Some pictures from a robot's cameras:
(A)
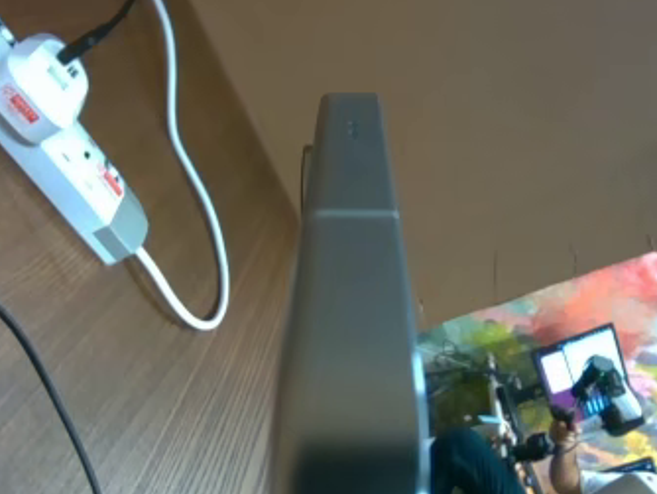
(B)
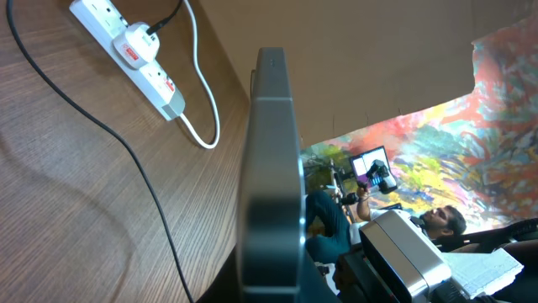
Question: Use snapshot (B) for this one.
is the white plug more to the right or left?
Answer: Left.

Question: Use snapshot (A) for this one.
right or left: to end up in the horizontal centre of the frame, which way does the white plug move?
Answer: Right.

